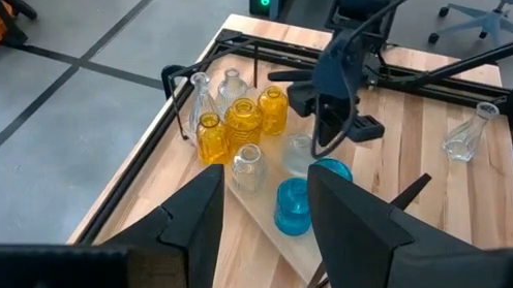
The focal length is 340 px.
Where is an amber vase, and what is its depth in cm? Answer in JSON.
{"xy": [211, 129], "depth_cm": 58.2}
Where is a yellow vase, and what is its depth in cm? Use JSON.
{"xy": [273, 101], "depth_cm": 63.6}
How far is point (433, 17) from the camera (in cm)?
256.3
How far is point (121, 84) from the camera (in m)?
2.131
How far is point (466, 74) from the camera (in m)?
0.857
